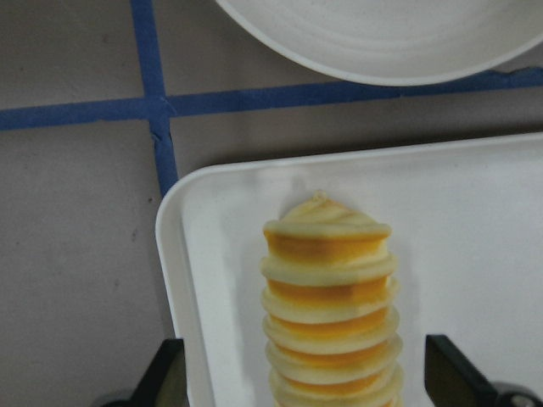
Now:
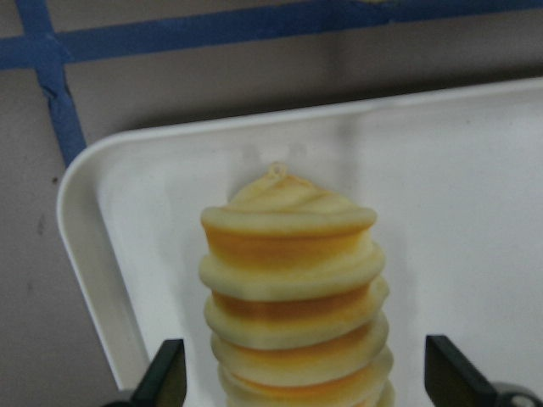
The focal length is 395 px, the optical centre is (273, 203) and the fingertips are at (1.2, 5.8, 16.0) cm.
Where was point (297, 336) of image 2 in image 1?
[334, 313]
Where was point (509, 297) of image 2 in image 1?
[492, 300]
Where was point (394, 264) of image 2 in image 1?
[403, 269]
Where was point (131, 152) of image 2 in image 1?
[213, 181]
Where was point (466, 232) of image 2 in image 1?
[457, 247]
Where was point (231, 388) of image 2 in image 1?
[277, 361]
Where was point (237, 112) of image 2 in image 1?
[291, 154]
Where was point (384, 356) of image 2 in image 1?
[396, 338]
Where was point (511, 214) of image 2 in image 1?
[490, 234]
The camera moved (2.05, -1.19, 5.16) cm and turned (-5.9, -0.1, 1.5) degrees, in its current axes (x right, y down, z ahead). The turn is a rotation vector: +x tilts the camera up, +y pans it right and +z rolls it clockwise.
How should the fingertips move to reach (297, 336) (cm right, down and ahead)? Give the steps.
Match in image 1: (334, 313)
Lens distortion: small
Without the rotation = (334, 313) rotated by (5.9, 0.1, -1.5) degrees = (336, 269)
Parallax in y = 269 - 336 = -67 px
Pixels from centre = 269 - 203 = 66 px
Depth = (focal length · move down - pixels from centre · move ahead) / parallax = (395 · (-1.19) - 66 · 5.16) / (-67) = (-470.05 - 340.56) / (-67) = -810.61 / (-67) = 12.1 cm
Right of the camera = (x - centre x) · depth / focal length = (297 - 273) · 12.1 / 395 = 0.7 cm
Down from the camera = (y - centre y) · depth / focal length = (336 - 203) · 12.1 / 395 = 4.1 cm
From the fingertips = (right, down, depth) - fingertips = (0.7, 4.1, 12.1) - (1.2, 5.8, 16.0) = (-0.5, -1.7, -3.9) cm
Between the fingers? no
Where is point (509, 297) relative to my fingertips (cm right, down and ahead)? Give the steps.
Match in image 1: (492, 300)
Lens distortion: small
Without the rotation = (492, 300) rotated by (5.9, 0.1, -1.5) degrees = (491, 252)
Parallax in y = 252 - 297 = -45 px
Pixels from centre = 252 - 203 = 49 px
Depth = (focal length · move down - pixels from centre · move ahead) / parallax = (395 · (-1.19) - 49 · 5.16) / (-45) = (-470.05 - 252.84) / (-45) = -722.89 / (-45) = 16.1 cm
Right of the camera = (x - centre x) · depth / focal length = (509 - 273) · 16.1 / 395 = 9.6 cm
Down from the camera = (y - centre y) · depth / focal length = (297 - 203) · 16.1 / 395 = 3.8 cm
From the fingertips = (right, down, depth) - fingertips = (9.6, 3.8, 16.1) - (1.2, 5.8, 16.0) = (8.4, -2.0, 0.1) cm
Between the fingers? no
